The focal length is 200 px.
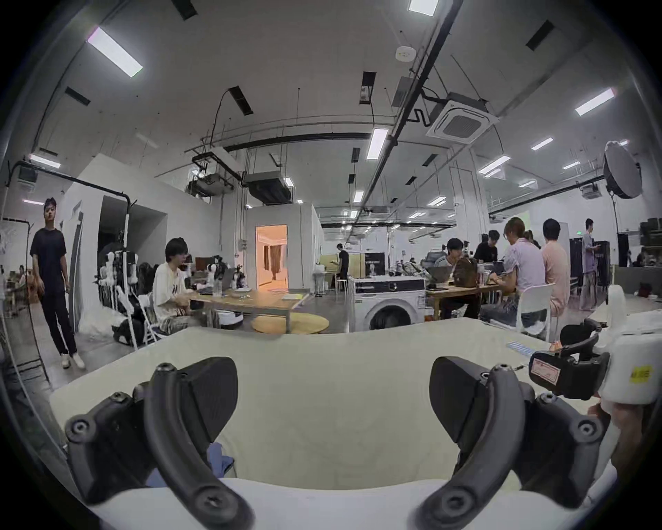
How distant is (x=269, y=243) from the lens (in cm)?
674.9

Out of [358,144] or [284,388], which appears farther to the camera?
[358,144]

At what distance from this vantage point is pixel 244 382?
21.99 inches

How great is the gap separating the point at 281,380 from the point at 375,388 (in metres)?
0.33

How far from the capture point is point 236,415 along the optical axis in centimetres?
38.4

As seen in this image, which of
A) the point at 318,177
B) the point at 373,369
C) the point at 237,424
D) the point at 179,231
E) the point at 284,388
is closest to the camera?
the point at 237,424

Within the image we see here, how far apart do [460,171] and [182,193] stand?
342.16 inches

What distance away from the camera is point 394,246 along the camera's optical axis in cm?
851.0

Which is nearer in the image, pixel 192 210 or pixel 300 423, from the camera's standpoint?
pixel 300 423

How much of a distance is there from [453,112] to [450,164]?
15.355 feet

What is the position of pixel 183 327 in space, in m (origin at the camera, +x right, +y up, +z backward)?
(-1.212, -0.512, -1.270)

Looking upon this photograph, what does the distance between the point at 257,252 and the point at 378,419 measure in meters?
6.51

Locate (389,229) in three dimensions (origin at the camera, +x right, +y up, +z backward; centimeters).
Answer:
(262.8, 164.4, -860.4)

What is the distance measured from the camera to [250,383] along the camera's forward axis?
56.2cm

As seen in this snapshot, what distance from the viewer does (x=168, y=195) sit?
11.611 ft

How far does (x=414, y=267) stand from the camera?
1.74 meters

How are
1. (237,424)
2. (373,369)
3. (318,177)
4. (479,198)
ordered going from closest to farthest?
1. (237,424)
2. (373,369)
3. (479,198)
4. (318,177)

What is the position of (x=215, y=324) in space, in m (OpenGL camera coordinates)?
(-1.064, -0.539, -1.552)

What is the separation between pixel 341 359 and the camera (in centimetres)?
78.4

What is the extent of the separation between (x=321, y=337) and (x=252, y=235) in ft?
19.47

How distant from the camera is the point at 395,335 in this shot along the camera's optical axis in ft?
3.40

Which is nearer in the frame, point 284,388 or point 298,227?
point 284,388

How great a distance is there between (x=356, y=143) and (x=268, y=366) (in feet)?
23.47
